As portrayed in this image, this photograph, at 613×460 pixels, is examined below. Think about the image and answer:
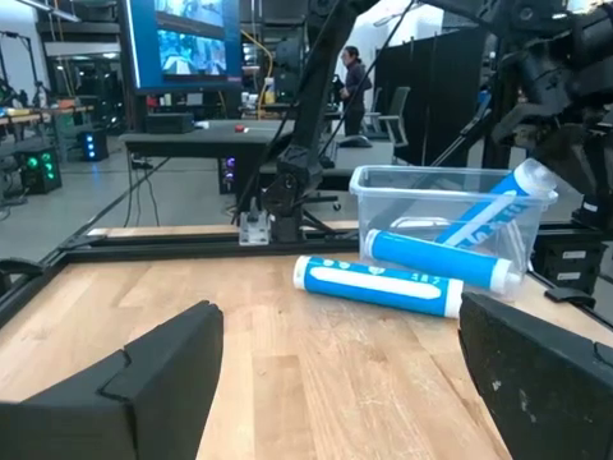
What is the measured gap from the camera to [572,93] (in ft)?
1.50

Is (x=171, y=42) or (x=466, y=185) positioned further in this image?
(x=171, y=42)

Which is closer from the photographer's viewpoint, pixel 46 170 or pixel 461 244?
pixel 461 244

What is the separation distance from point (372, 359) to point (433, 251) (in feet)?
0.59

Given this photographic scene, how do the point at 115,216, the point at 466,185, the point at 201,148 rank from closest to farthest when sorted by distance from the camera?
the point at 466,185 < the point at 201,148 < the point at 115,216

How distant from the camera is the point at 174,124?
1.17m

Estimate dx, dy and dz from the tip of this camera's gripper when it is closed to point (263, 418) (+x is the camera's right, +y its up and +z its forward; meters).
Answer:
(-0.045, -0.142, 0.243)

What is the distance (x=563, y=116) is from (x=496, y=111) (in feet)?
0.70

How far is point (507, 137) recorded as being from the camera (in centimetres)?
46.7

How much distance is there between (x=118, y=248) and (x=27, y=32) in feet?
18.48

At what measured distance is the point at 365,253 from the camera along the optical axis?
586 millimetres

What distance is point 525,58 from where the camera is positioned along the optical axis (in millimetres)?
496

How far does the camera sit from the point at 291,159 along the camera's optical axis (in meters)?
0.65

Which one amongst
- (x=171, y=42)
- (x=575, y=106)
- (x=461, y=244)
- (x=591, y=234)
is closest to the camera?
(x=575, y=106)

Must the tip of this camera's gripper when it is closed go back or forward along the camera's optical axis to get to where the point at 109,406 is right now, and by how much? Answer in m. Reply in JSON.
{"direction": "back", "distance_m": 0.055}

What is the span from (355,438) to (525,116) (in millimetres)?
365

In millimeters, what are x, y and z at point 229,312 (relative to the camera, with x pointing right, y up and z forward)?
(-97, -104, 518)

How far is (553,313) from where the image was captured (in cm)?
51.8

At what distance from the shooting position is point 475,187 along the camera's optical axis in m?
0.66

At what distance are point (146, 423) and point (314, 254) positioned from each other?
639mm

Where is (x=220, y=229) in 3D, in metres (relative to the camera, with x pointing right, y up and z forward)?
(-0.164, 0.001, 0.782)

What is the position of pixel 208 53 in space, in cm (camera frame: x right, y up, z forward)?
(-34.1, 61.7, 143.5)

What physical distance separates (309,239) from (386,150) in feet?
2.65

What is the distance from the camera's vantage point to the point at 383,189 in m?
0.55

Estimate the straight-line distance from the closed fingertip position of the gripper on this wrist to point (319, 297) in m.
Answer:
0.46

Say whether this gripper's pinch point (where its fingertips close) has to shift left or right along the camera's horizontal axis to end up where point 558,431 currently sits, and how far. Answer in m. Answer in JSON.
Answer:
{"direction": "right", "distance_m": 0.035}
